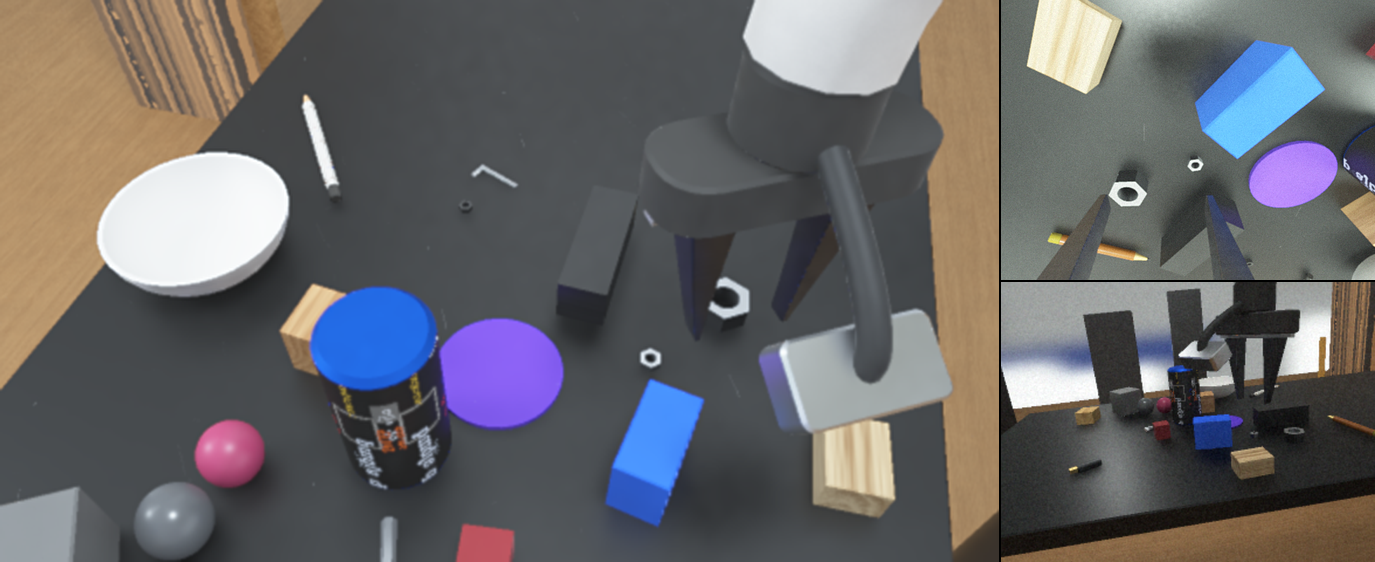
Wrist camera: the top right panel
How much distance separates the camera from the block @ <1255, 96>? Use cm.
10.8
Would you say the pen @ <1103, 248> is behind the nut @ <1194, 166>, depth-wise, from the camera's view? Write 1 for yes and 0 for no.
1
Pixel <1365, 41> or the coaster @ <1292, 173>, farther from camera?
coaster @ <1292, 173>
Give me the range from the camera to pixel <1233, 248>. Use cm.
8.0
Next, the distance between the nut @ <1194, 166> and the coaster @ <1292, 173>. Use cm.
10.0
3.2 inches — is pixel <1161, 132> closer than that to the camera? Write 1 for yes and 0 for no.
0
